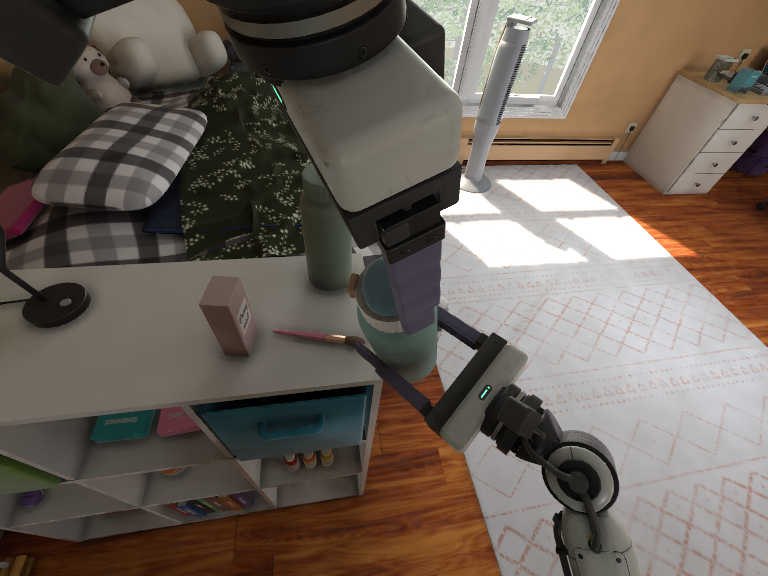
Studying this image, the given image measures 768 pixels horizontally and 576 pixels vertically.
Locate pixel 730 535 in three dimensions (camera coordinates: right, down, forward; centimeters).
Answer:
(126.2, 90.2, 124.5)

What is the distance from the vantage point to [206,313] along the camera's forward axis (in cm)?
47.2

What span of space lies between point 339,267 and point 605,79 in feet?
10.151

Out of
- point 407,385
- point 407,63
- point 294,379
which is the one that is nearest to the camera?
point 407,63

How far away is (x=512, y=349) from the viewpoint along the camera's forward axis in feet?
1.261

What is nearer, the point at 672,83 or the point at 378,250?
the point at 378,250

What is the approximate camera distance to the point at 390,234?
0.130 metres

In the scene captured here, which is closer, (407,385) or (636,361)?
(407,385)

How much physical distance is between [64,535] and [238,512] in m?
0.481

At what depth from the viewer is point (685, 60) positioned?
2604 millimetres

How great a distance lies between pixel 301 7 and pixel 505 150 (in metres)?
3.151

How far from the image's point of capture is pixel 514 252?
2.192 metres

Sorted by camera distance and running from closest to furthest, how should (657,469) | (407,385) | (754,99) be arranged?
(407,385) < (657,469) < (754,99)

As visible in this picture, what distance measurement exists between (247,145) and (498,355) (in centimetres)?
131.0

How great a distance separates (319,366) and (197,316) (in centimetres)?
24.1

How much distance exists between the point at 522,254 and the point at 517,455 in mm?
2028

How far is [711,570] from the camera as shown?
117.1 centimetres

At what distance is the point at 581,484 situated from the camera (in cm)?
29.5

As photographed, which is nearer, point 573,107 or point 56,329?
point 56,329

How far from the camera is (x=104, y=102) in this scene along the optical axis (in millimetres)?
1465

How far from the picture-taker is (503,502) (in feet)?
4.118

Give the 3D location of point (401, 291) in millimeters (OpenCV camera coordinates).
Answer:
(9, 2, 175)

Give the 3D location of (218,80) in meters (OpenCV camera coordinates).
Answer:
(-0.760, -0.953, 1.570)
